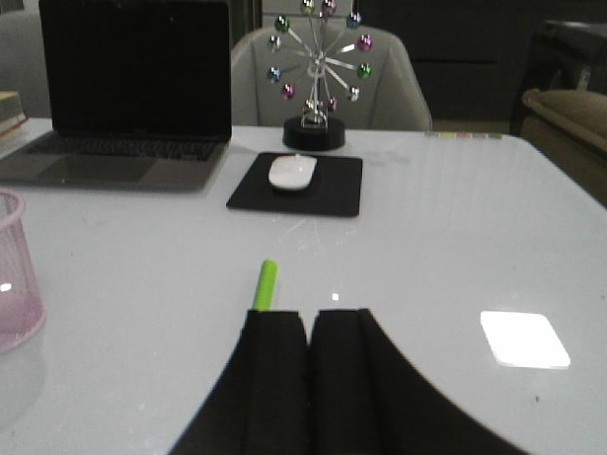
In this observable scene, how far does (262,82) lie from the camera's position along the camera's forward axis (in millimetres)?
1029

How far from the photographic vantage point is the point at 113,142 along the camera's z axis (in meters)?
0.770

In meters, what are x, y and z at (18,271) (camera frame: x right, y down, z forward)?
(-0.215, 0.033, 0.369)

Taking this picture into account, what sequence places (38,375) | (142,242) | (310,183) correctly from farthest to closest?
(310,183) → (142,242) → (38,375)

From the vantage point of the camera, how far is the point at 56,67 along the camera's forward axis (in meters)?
0.788

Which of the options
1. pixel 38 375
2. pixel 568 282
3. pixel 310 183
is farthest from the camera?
pixel 310 183

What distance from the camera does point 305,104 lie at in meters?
0.806

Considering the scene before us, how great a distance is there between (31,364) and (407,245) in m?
0.362

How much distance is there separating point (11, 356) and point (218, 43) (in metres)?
0.561

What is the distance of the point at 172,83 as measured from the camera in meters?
0.787

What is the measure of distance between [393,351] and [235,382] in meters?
0.032

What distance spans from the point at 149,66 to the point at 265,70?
0.303 m

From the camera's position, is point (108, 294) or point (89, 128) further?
point (89, 128)

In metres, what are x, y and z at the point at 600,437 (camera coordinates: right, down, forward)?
(0.189, 0.134, 0.315)

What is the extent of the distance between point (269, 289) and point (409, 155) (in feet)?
1.457

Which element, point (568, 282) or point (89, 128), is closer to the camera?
point (568, 282)

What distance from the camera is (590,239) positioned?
0.551 metres

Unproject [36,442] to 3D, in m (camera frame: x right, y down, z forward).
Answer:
(-0.164, 0.132, 0.302)

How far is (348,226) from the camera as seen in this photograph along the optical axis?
1.847 ft

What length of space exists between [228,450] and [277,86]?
1013 mm

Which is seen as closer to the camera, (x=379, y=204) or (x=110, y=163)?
(x=379, y=204)

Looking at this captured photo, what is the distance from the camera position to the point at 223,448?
73 millimetres

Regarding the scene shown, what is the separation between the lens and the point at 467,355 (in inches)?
14.91
